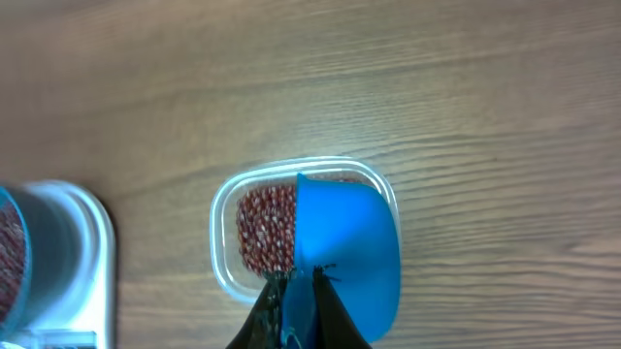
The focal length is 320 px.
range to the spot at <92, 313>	33 centimetres
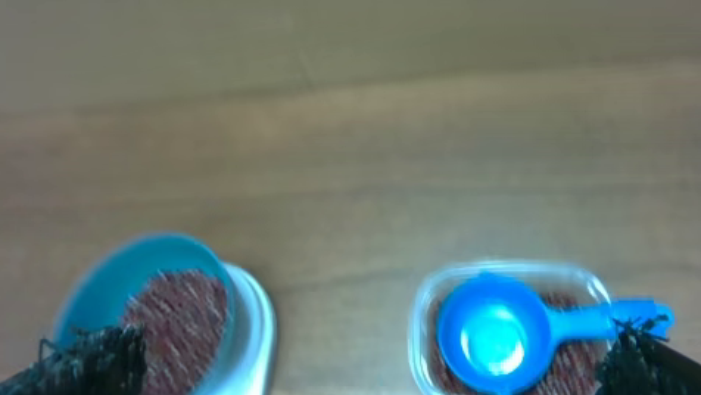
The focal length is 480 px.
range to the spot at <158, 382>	45 centimetres
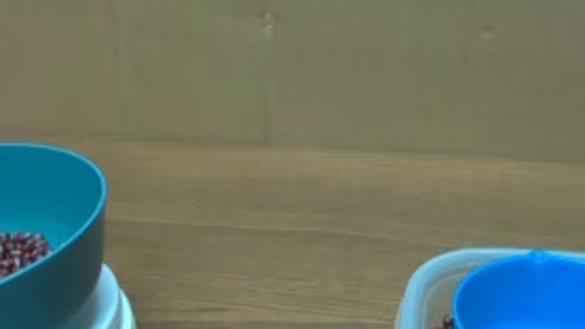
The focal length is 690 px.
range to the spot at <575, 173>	58 centimetres
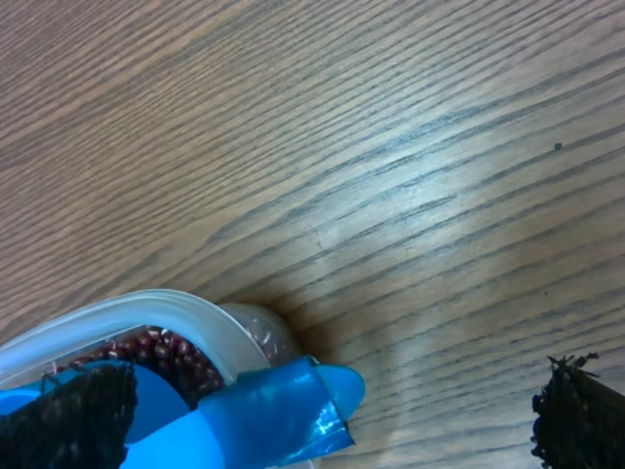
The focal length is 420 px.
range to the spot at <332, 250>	19 centimetres
